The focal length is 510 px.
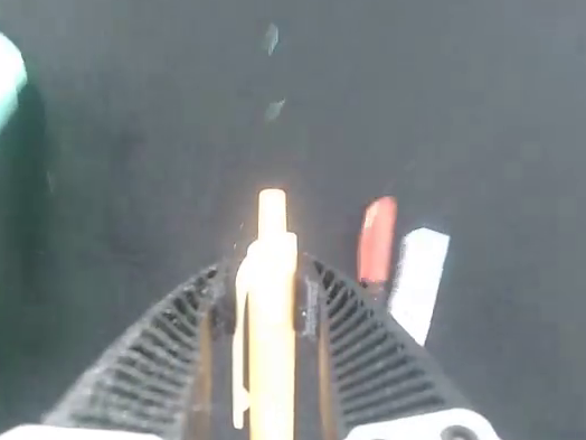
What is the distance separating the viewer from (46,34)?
0.808ft

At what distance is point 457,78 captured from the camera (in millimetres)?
294

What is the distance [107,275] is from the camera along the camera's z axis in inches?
9.36

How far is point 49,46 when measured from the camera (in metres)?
0.246

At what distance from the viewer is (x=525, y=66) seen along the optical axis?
30.5 cm

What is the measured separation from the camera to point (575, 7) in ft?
1.048

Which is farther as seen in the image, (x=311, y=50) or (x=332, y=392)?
(x=311, y=50)

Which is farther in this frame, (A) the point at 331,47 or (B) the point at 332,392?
(A) the point at 331,47

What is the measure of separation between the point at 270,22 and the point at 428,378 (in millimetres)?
230

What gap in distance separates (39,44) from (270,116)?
0.115 m

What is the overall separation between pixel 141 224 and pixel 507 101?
0.219 meters

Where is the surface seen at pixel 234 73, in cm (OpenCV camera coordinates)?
(-3.1, -7.7, 26.5)

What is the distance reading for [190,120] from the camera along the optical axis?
0.841 ft

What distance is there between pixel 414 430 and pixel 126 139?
0.209 m

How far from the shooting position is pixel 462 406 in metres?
0.084

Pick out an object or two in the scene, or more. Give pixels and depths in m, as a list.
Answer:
- slim yellow plastic pen (272, 327): 0.129 m
- white block (418, 282): 0.270 m

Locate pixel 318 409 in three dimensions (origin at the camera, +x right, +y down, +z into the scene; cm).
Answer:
(1.2, 9.2, 24.9)
